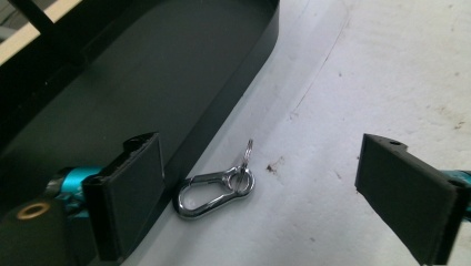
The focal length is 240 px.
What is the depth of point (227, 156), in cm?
15.0
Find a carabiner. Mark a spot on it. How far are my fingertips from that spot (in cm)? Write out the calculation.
Where the fingertips would meet: at (257, 146), depth ≈ 11.2 cm
Carabiner: at (239, 173), depth ≈ 14.3 cm
Forward = object depth - fingertip depth = 14.3 - 11.2 = 3.1 cm
Right of the fingertips ≈ -0.8 cm
Down from the fingertips ≈ 1.8 cm
Distance = √(forward² + right² + down²) = √(3.1² + (-0.8)² + 1.8²) = 3.7 cm
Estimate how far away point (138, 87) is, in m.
0.18
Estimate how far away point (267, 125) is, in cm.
15.8
